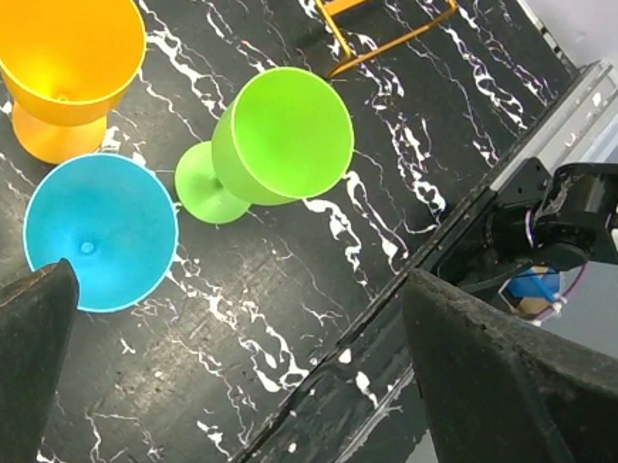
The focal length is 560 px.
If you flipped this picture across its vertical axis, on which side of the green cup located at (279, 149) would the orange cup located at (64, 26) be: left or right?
right
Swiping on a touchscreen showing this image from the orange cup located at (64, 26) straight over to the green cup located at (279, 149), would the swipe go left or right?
right
